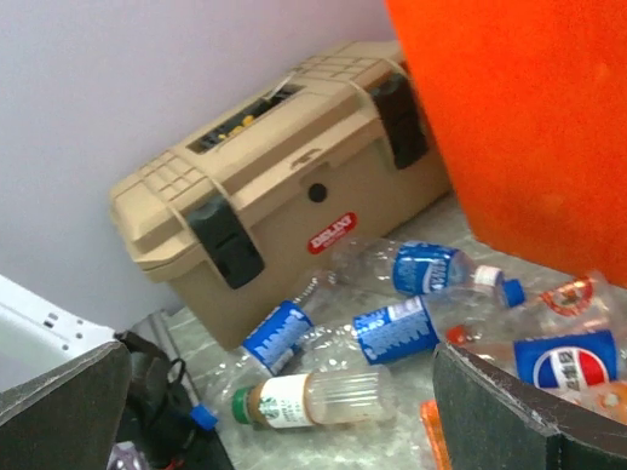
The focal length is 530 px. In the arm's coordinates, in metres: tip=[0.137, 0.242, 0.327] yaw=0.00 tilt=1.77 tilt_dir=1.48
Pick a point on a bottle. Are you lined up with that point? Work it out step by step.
Bottle: at (346, 396)
Spot straight below the gripper: below the image
Gap right in the image: about -0.073 m
Gap up in the image: about 0.228 m
Image right, in the arm's axes = (cos(yaw), sin(yaw)) = (cos(0.00), sin(0.00)) = (1.000, 0.000)
Image up, in the arm's axes = (-sin(yaw), cos(yaw)) = (0.000, 1.000)
Move = gap right * image right + gap up * image up = -0.073 * (1.000, 0.000) + 0.228 * (0.000, 1.000) = (-0.073, 0.228) m
Goal = tip + move = (0.137, 0.242) + (-0.073, 0.228) = (0.064, 0.470) m
Length of the move = sqrt((-0.073)^2 + 0.228^2) = 0.239 m
Lined up (within 0.02 m)? 0.239 >= 0.02, so no
